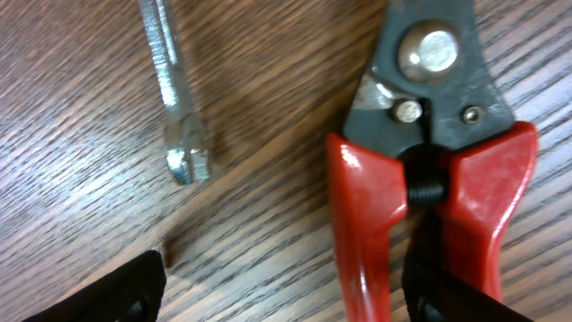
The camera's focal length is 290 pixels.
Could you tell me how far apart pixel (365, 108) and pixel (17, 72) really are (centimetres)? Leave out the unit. 9.9
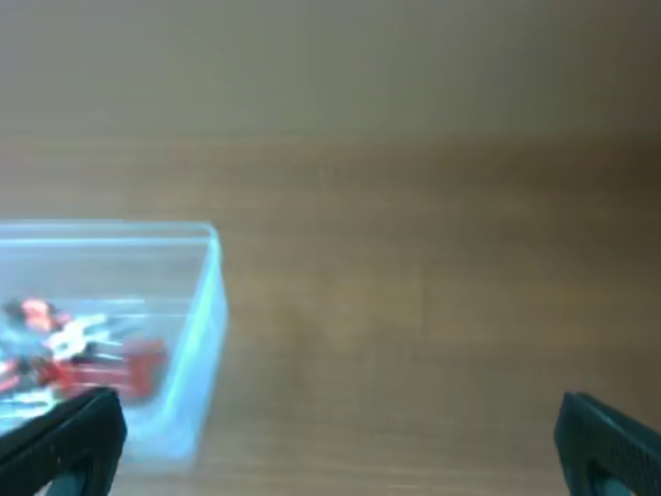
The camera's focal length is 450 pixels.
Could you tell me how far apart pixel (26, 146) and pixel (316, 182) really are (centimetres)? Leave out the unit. 50.7
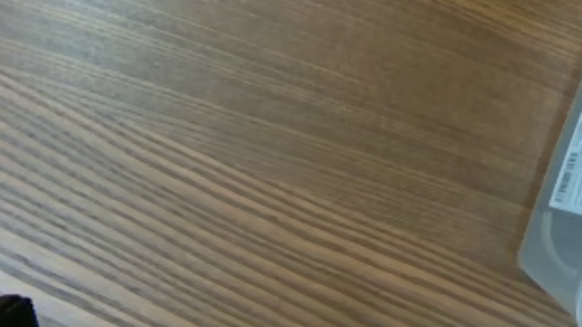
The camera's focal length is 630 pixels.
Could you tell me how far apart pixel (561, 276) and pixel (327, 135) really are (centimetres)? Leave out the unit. 13.2
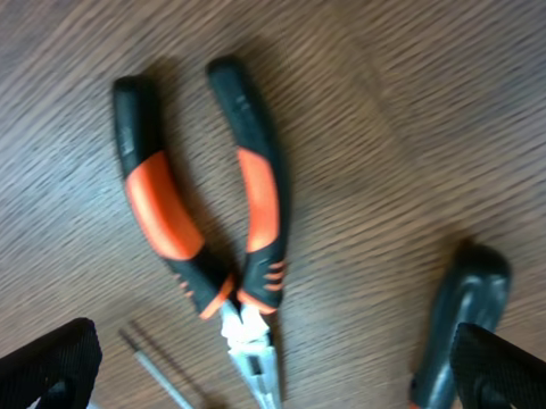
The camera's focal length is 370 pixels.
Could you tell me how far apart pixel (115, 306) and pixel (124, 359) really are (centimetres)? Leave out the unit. 3.4
